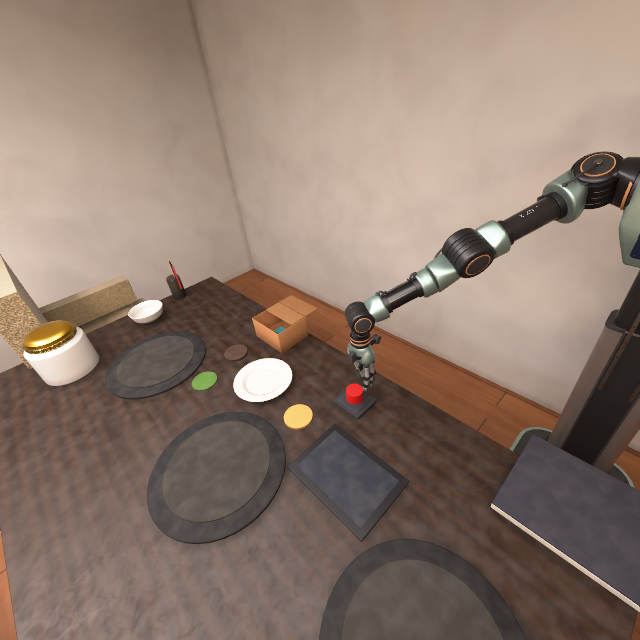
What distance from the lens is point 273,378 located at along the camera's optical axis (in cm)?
127.6

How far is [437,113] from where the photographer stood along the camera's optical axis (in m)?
1.620

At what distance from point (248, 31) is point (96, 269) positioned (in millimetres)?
2023

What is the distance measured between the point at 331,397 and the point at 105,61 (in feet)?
8.866

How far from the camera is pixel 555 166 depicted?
4.559ft

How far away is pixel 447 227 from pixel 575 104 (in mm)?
713

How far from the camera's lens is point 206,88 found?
9.023ft

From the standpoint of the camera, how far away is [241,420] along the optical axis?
112.2cm

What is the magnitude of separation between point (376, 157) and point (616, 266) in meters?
1.284

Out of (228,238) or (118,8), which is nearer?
(118,8)

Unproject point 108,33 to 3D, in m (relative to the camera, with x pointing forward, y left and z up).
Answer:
(2.225, 1.384, 1.875)

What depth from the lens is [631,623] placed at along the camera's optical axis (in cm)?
65.6

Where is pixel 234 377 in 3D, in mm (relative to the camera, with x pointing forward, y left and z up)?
(1308, 329, -221)

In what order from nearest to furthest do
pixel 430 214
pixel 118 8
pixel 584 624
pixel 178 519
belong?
pixel 584 624
pixel 178 519
pixel 430 214
pixel 118 8

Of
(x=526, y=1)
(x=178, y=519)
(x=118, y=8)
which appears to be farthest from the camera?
(x=118, y=8)

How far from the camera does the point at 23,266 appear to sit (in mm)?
2361

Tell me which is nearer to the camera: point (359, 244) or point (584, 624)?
point (584, 624)

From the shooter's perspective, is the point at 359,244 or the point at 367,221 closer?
the point at 367,221

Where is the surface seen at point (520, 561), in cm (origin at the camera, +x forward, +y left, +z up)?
(75.2, -44.4, -53.5)

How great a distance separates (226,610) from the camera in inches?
28.87

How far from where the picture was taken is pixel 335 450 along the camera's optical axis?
3.299 ft

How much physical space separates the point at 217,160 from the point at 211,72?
63.7 cm

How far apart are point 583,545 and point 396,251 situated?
173.0 centimetres
